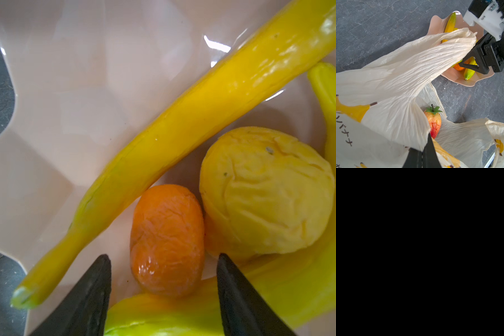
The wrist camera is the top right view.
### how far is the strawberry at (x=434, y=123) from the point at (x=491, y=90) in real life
~26.7 cm.

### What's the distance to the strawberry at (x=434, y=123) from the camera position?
~24.2 cm.

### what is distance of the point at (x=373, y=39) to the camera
~32.0 cm.

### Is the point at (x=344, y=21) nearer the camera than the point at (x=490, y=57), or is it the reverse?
The point at (x=490, y=57).

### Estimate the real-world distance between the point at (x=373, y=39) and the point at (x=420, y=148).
~35.3 cm.

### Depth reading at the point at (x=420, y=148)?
~6.9 cm.

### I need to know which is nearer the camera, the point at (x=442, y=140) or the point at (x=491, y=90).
The point at (x=442, y=140).

